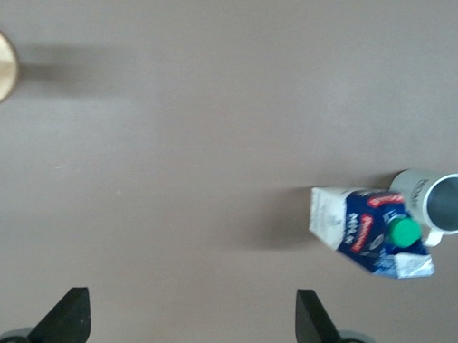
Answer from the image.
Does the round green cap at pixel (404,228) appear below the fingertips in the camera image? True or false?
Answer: false
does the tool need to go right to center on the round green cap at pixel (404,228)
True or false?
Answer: true
